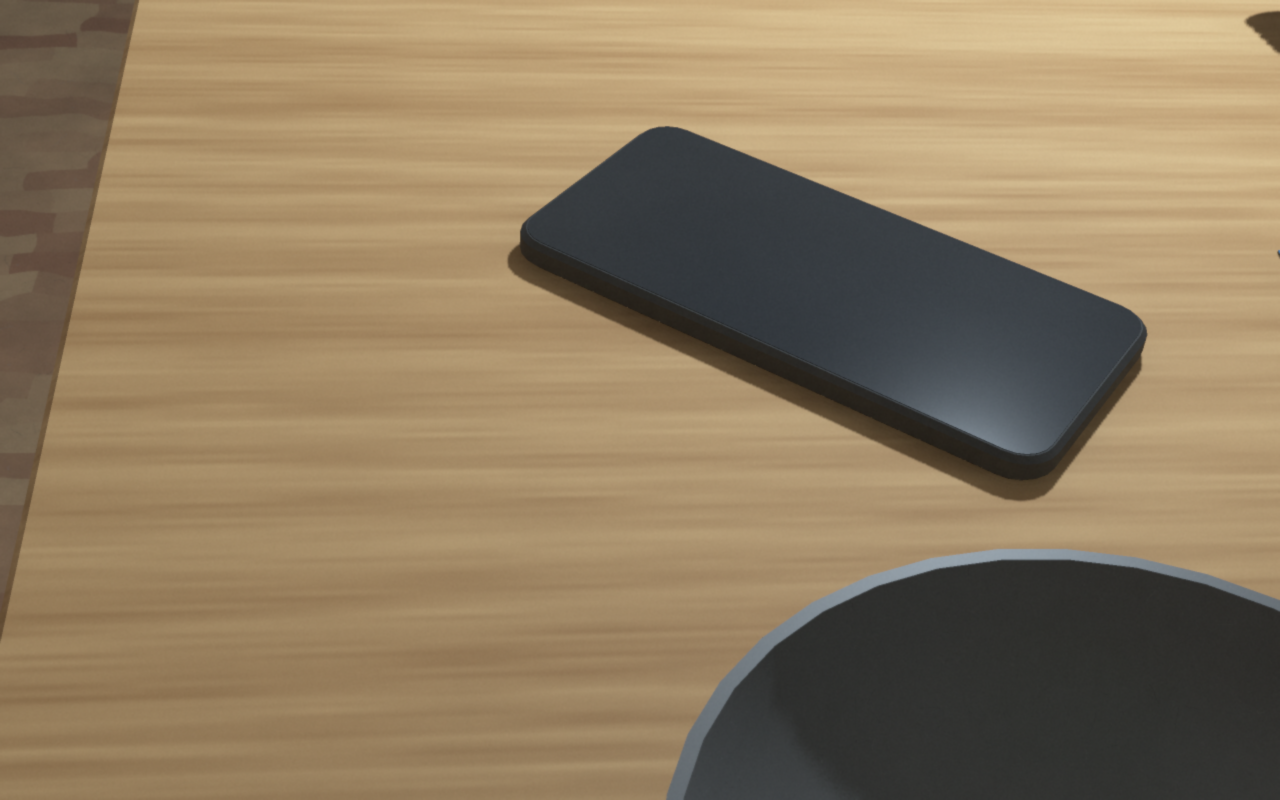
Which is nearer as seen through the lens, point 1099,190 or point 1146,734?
point 1146,734

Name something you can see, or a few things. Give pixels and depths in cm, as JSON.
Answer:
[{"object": "phone", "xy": [842, 298], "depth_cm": 50.4}]

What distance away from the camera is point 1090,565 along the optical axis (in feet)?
1.259

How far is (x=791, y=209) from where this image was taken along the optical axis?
1.755 feet

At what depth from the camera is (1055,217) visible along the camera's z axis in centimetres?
55.5

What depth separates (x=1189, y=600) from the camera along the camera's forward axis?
38.2 cm

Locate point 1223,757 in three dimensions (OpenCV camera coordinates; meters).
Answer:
(0.116, 0.071, 0.380)

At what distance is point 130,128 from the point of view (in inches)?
22.06

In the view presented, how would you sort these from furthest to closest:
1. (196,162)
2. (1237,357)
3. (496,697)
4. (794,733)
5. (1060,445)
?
(196,162), (1237,357), (1060,445), (496,697), (794,733)

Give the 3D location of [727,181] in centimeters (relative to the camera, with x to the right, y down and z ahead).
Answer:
(2.5, -6.2, 54.4)

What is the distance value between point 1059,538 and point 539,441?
127 millimetres

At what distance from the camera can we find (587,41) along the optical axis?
2.024ft

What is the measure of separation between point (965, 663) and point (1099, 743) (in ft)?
0.104

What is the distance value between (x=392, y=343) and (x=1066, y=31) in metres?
0.280

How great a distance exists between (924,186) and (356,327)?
0.178 meters

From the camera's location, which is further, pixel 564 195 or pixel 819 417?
pixel 564 195

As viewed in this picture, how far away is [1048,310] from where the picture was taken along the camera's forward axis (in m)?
0.506

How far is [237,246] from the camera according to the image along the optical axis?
51.9 centimetres
